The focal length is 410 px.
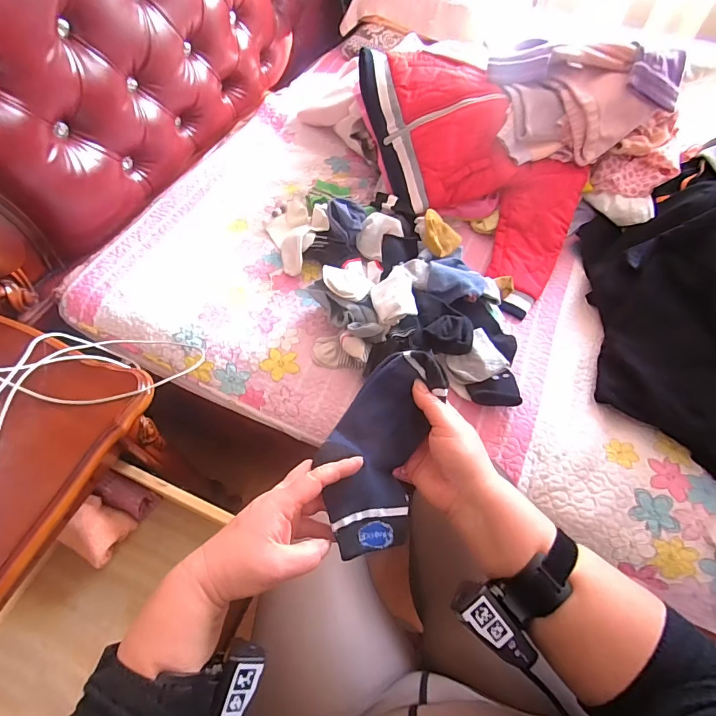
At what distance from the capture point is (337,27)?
1.14m

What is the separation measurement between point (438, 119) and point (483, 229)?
0.22m

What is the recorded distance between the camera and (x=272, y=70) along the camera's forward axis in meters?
1.06

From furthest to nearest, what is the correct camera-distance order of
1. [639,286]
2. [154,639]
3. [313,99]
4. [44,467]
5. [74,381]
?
[313,99], [639,286], [74,381], [44,467], [154,639]

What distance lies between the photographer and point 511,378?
623mm

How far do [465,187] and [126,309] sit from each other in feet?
2.12

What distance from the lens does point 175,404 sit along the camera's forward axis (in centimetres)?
112.6

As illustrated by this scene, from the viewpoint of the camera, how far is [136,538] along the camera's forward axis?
63.1 centimetres

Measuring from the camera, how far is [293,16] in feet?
3.42

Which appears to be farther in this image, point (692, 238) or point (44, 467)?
point (692, 238)

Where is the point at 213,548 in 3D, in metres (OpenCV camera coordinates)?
(-0.111, 0.146, 0.314)

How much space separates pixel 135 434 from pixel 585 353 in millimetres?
717

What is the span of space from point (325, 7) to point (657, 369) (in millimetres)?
1205

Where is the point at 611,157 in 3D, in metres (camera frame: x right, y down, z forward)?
(0.471, -0.374, 0.761)

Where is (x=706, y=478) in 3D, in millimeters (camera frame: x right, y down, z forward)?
(482, 166, 565)

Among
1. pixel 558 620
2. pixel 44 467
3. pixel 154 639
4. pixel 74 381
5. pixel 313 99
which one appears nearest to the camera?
pixel 154 639

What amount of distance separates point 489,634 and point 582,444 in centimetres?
37.2

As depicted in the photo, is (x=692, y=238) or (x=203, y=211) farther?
(x=203, y=211)

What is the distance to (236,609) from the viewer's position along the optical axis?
605 mm

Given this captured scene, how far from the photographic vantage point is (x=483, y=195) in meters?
0.78

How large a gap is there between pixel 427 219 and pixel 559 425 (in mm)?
398

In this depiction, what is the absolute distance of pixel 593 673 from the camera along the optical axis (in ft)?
0.99

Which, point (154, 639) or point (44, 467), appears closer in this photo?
point (154, 639)
